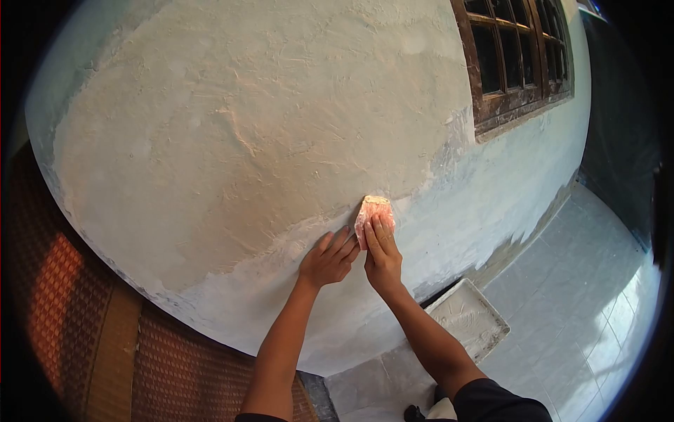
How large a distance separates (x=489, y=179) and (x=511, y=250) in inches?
34.16

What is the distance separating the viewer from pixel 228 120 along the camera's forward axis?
24.9 centimetres

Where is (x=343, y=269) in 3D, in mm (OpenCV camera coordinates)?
(14, 111, 445)

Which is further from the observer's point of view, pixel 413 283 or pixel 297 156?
pixel 413 283

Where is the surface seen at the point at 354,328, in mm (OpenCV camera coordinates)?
(70, 442, 766)

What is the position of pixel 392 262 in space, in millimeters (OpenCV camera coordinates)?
(99, 82, 367)

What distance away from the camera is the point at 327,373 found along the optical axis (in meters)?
1.12

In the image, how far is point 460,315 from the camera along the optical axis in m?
0.77

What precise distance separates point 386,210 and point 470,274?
787 millimetres

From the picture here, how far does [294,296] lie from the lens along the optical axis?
40.0 centimetres

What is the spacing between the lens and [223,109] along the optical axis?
0.781 feet

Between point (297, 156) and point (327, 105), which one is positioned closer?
point (327, 105)

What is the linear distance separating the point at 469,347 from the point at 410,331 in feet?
1.97

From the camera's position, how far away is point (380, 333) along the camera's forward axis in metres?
0.89

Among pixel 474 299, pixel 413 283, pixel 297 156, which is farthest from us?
pixel 474 299

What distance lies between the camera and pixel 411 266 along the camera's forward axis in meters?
0.62

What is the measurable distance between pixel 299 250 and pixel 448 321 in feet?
2.51

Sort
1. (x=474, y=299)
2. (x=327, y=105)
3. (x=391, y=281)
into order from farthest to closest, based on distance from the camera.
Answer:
(x=474, y=299)
(x=391, y=281)
(x=327, y=105)

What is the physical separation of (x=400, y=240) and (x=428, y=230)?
9.0 cm

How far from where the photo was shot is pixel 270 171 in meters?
0.32

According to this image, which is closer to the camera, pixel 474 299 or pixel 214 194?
pixel 214 194

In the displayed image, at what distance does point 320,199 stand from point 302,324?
23.7 cm

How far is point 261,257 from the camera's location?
0.41m
